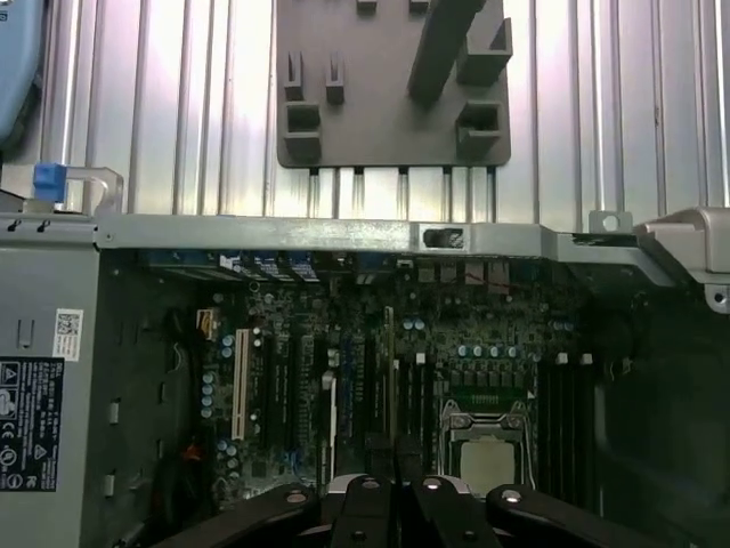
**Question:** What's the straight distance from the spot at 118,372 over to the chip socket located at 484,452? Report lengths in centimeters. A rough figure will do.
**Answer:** Close to 27 cm.

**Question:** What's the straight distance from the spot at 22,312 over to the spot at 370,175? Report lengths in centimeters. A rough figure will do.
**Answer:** Close to 27 cm.

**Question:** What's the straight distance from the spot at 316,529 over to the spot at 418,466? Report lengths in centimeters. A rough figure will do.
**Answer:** Close to 4 cm.

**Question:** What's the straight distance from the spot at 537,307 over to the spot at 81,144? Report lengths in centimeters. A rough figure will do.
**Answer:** Close to 42 cm.

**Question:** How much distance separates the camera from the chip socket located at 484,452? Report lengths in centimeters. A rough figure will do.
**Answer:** The camera is 36 cm from the chip socket located at 484,452.

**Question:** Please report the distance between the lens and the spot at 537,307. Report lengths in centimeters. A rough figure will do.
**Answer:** It's about 38 cm away.

